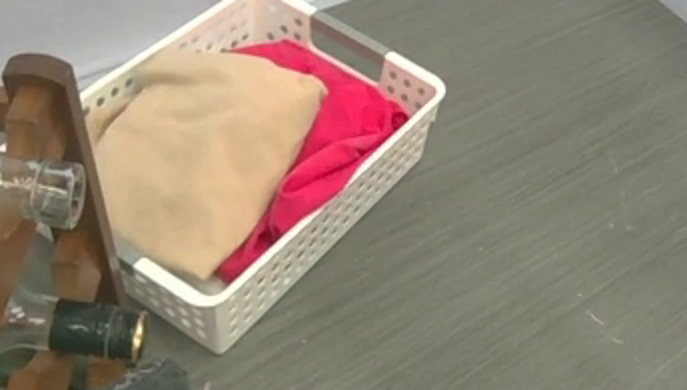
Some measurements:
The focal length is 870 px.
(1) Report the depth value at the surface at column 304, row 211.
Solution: about 623 mm
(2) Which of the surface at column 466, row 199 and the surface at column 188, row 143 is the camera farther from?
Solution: the surface at column 466, row 199
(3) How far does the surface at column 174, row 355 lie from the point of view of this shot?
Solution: about 642 mm
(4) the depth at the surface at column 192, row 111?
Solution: about 664 mm
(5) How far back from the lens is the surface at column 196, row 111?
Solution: about 663 mm
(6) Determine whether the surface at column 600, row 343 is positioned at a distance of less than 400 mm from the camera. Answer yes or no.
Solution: no
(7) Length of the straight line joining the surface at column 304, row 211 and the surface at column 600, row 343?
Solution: about 259 mm
